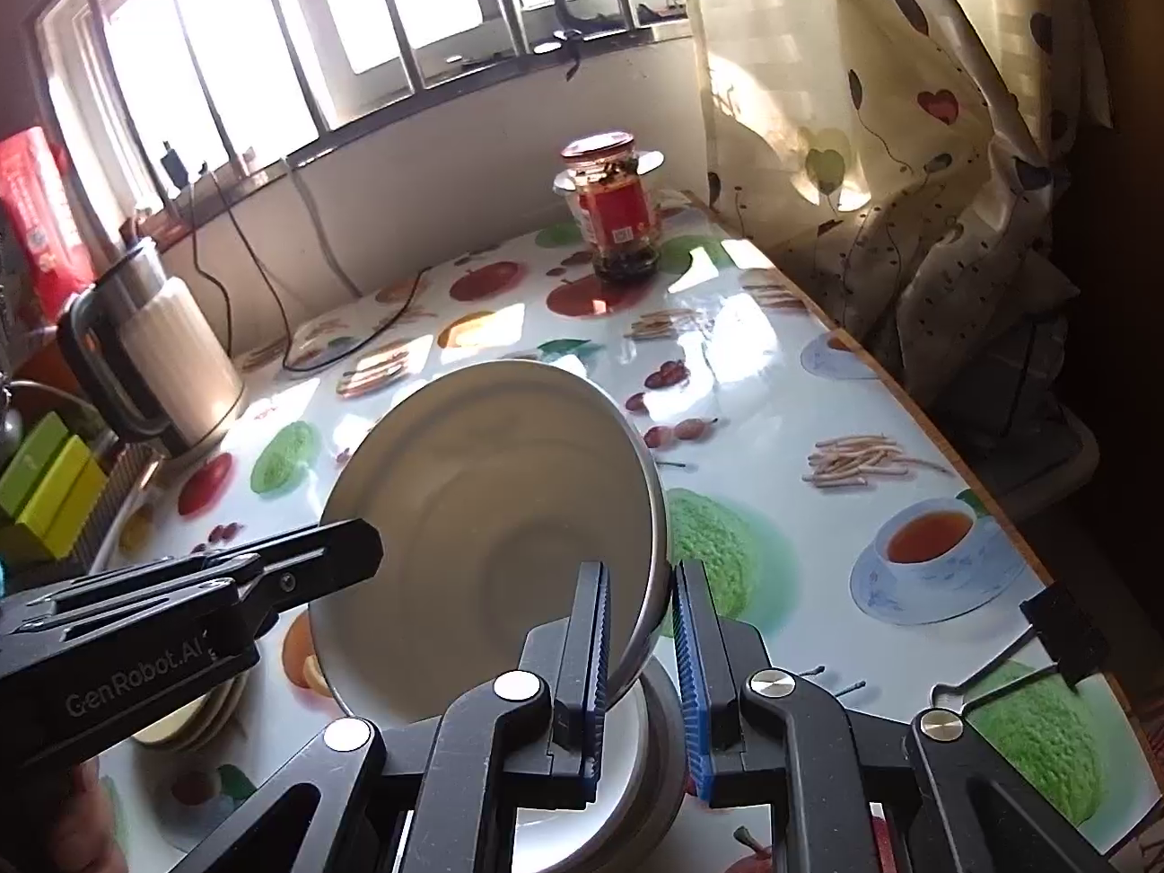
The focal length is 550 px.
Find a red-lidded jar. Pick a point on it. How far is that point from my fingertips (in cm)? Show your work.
Where the fingertips would meet: at (637, 585), depth ≈ 12.9 cm
Red-lidded jar: at (616, 218), depth ≈ 46.1 cm
Forward = object depth - fingertip depth = 46.1 - 12.9 = 33.2 cm
Right of the fingertips ≈ -1.6 cm
Down from the fingertips ≈ -22.6 cm
Total distance = √(forward² + right² + down²) = √(33.2² + (-1.6)² + (-22.6)²) = 40.2 cm
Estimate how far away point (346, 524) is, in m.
0.145
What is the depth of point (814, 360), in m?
0.365
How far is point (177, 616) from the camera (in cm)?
6.9
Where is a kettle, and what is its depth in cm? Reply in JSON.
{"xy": [162, 404], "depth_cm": 42.9}
